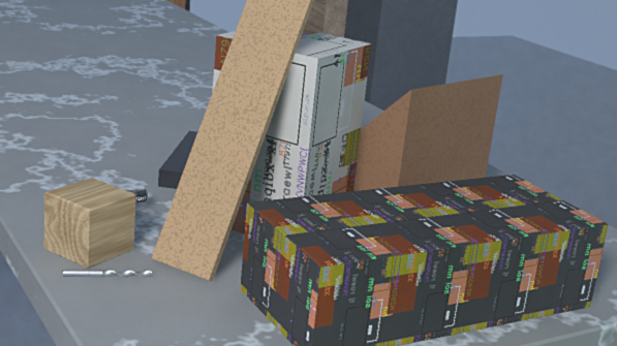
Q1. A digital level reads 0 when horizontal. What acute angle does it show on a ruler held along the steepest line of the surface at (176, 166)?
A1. about 1 degree

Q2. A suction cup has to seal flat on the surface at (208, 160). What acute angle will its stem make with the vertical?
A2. about 61 degrees

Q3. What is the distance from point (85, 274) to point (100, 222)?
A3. about 39mm

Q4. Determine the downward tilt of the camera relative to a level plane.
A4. about 20 degrees

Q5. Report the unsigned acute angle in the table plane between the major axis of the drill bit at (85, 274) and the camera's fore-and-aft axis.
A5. about 78 degrees

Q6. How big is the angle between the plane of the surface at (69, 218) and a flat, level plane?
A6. about 90 degrees

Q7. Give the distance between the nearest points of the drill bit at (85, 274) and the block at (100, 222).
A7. about 9mm

